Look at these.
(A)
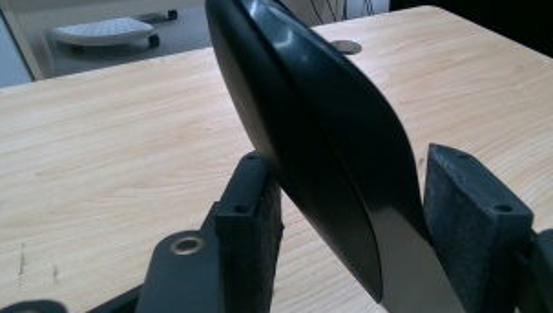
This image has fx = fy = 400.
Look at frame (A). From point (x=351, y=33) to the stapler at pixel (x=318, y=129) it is 57.4 centimeters.
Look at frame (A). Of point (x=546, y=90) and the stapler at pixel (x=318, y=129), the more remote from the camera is point (x=546, y=90).
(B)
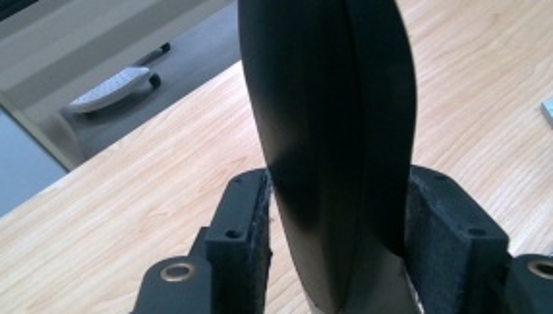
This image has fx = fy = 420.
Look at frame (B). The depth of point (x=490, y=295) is 6.9 centimeters.
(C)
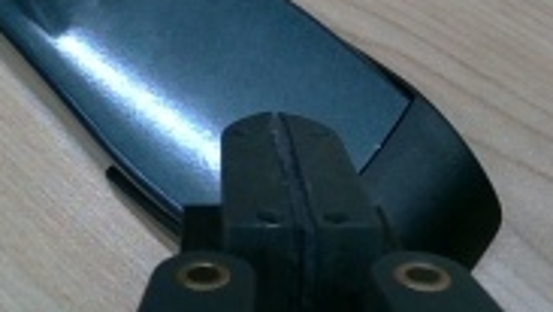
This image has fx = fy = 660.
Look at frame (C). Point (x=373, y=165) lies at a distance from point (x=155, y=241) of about 4.4 centimeters.
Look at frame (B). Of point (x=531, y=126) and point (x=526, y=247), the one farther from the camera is point (x=531, y=126).
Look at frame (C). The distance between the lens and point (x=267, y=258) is 7.7 centimeters.
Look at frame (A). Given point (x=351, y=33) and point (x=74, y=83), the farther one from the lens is point (x=351, y=33).
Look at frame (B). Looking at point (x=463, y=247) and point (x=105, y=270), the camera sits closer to point (x=463, y=247).
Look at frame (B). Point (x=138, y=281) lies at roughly 37.7 centimeters from the camera.
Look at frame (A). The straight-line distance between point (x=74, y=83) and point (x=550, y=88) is 58.2 centimeters.
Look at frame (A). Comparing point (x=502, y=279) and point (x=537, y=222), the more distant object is point (x=537, y=222).
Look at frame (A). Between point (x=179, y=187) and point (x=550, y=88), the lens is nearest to point (x=179, y=187).
